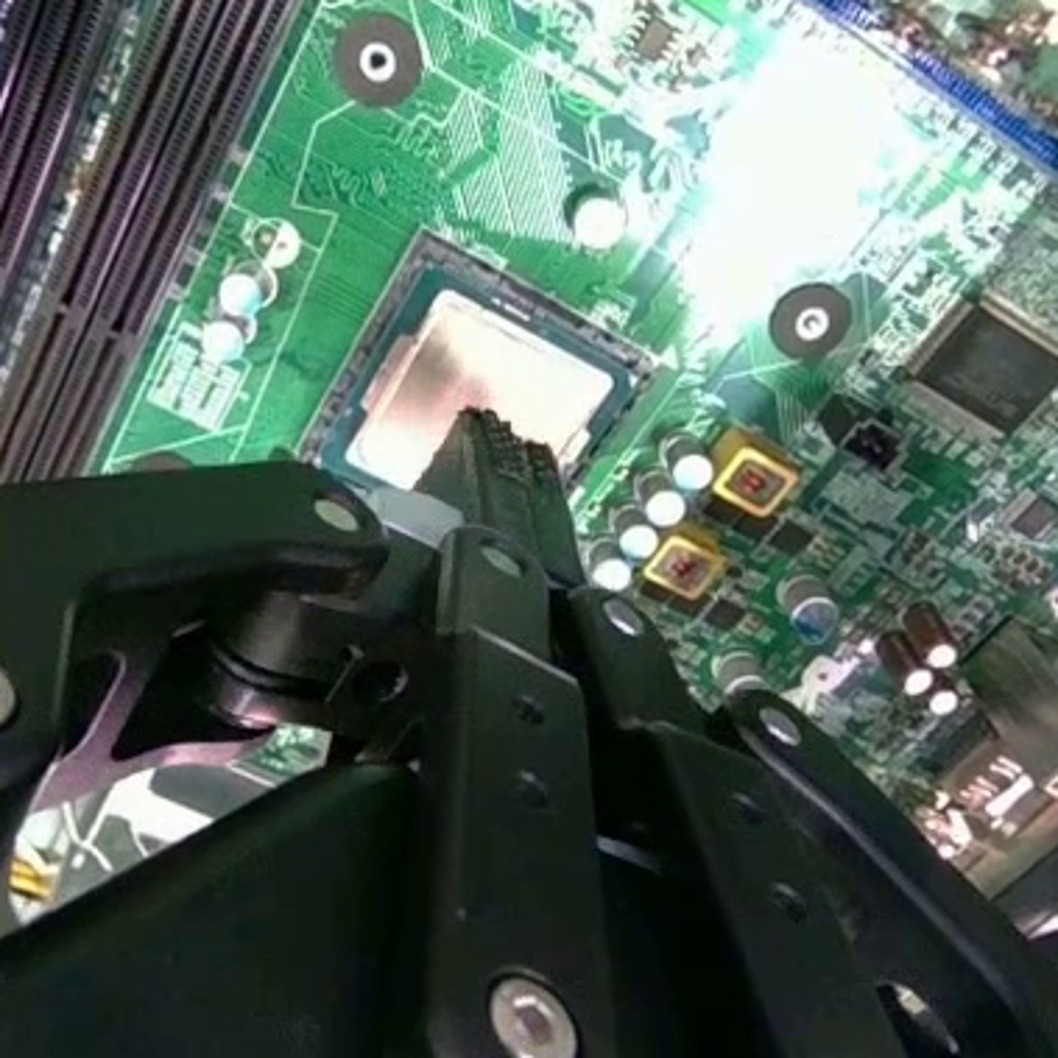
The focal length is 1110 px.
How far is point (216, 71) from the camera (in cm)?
14.7
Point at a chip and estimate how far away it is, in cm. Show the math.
Pixel: (984, 372)
Opposite edges: (949, 424), (1026, 321)
Apparent size = √((1026 − 949)² + (424 − 321)²) = 129 px
Real size ≈ 1.9 cm
Depth = focal length × real size / apparent size = 1110 × 1.9 / 129 = 16.3 cm
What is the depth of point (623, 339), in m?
0.170
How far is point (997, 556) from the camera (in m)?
0.190
